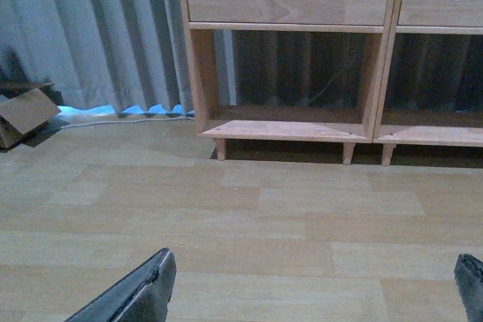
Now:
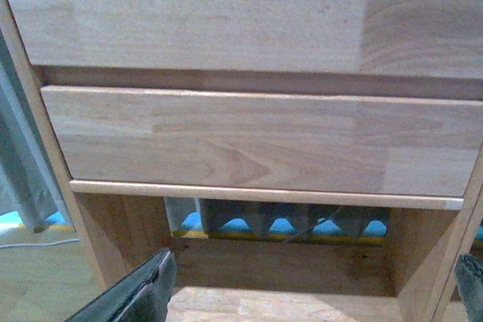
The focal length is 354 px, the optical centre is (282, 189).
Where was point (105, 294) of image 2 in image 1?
on the gripper
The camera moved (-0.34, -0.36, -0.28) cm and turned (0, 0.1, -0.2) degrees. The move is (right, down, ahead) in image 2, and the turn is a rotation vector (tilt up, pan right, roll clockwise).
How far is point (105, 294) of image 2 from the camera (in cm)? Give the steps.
Same point in image 1: it moves with the camera, so can't triangulate
Depth ≈ 7.9 cm
